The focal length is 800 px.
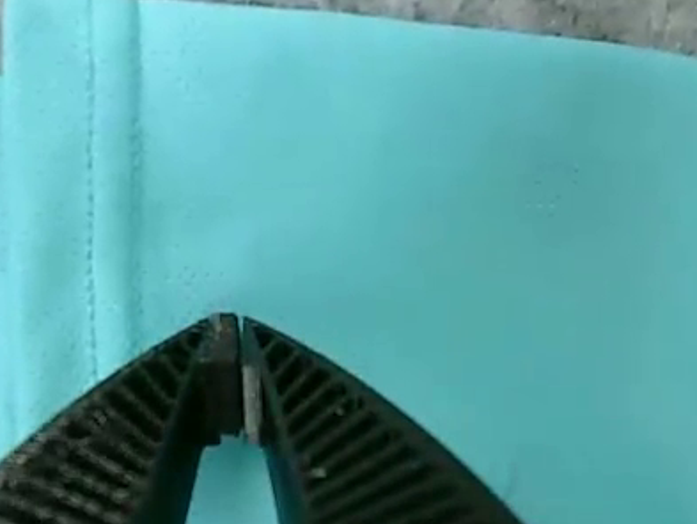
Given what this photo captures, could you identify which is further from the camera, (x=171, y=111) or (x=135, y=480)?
(x=171, y=111)

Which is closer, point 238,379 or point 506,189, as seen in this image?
point 238,379

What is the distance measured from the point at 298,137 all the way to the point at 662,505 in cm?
9.1

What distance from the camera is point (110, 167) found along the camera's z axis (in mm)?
126

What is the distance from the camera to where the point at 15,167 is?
0.123m

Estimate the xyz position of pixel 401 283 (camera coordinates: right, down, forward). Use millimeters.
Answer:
(9, 4, 140)

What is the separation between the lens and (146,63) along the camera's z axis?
0.415 ft

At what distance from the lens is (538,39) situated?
0.141m

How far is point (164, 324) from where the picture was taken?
5.15 inches

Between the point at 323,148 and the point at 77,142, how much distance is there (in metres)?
0.040

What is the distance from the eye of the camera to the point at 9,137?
4.85 inches

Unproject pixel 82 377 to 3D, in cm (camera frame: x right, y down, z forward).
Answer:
(-4.3, 1.9, 12.7)

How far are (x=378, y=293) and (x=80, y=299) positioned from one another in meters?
0.049

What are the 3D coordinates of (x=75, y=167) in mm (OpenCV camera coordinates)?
(-43, -15, 124)

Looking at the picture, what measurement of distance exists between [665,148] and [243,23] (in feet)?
0.254

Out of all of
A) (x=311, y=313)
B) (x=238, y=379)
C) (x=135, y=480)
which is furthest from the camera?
(x=311, y=313)

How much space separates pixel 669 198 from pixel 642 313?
0.068ft

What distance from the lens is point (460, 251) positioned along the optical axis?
14.1cm

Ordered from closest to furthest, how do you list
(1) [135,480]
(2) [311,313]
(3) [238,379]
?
(1) [135,480] < (3) [238,379] < (2) [311,313]

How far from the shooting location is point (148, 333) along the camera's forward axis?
0.427 feet

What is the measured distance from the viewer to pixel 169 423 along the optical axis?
0.101 metres

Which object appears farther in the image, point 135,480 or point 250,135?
point 250,135
